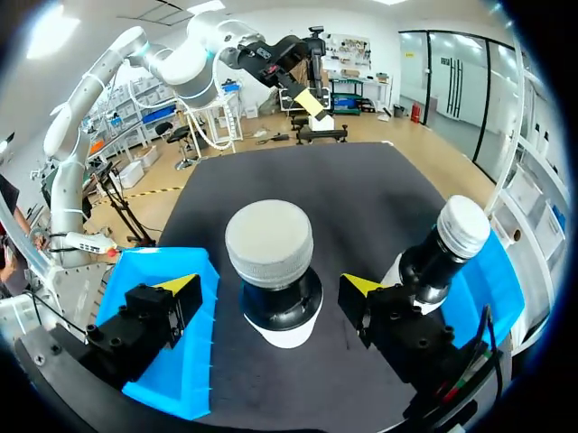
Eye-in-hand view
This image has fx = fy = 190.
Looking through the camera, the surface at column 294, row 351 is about 0.19 m away.
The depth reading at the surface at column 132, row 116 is 3.02 m.
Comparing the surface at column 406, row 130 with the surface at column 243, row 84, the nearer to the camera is the surface at column 406, row 130.
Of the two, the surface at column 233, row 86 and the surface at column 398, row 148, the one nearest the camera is the surface at column 398, row 148.
